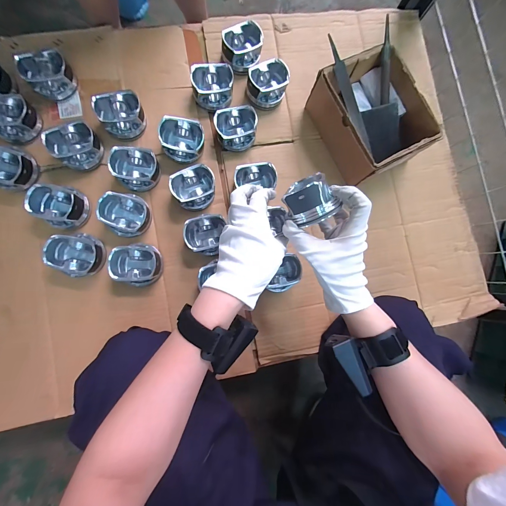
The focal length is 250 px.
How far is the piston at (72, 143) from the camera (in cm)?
44.6
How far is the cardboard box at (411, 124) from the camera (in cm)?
47.9
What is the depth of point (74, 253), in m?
0.402
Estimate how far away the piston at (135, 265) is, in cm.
44.1
